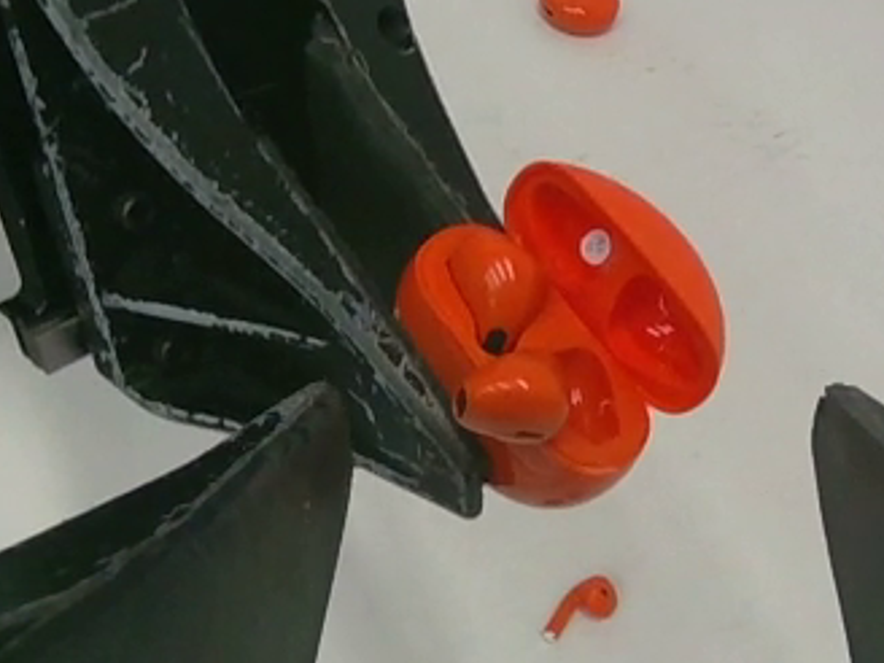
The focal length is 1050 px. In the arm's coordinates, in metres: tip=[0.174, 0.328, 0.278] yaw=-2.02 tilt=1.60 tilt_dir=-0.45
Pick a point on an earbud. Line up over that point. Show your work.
Earbud: at (497, 276)
Spot straight below the gripper: (566, 459)
Offset right in the image ~ -0.014 m
Offset up in the image ~ 0.022 m
Image right, in the arm's axes = (cos(yaw), sin(yaw)) = (cos(-2.02), sin(-2.02)) = (-0.434, -0.901)
Image up, in the arm's axes = (-sin(yaw), cos(yaw)) = (0.901, -0.434)
Move = offset right * image right + offset up * image up = -0.014 * (-0.434, -0.901) + 0.022 * (0.901, -0.434) = (0.026, 0.003) m
New position = tip + move = (0.174, 0.328) + (0.026, 0.003) = (0.200, 0.331) m
Length of the move = sqrt(0.026**2 + 0.003**2) = 0.026 m
Lined up before the move (within 0.02 m)? 0.026 >= 0.02, so no
